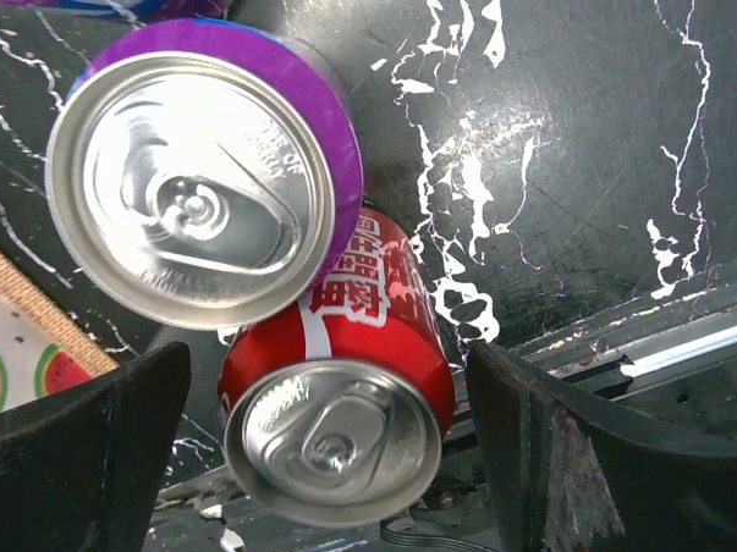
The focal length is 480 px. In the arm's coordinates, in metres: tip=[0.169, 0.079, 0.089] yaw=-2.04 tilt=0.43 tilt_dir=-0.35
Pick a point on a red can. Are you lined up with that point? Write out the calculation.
Red can: at (335, 426)
Where the gripper would land: (329, 351)
Error right in the image ≈ 0.005 m
Error up in the image ≈ 0.006 m, ignoring height (the point only appears below the landing spot because of the viewpoint)
Image right, in the arm's axes = (cos(yaw), sin(yaw)) = (cos(-2.04), sin(-2.04)) = (-0.452, -0.892)
Image up, in the arm's axes = (-sin(yaw), cos(yaw)) = (0.892, -0.452)
Move = error right * image right + error up * image up = 0.005 * (-0.452, -0.892) + 0.006 * (0.892, -0.452) = (0.003, -0.007) m
Target = tip + move = (0.169, 0.079) + (0.003, -0.007) = (0.172, 0.072) m
Distance to move = sqrt(0.003^2 + (-0.007)^2) = 0.008 m
Lined up (within 0.02 m)? 0.008 < 0.02, so yes
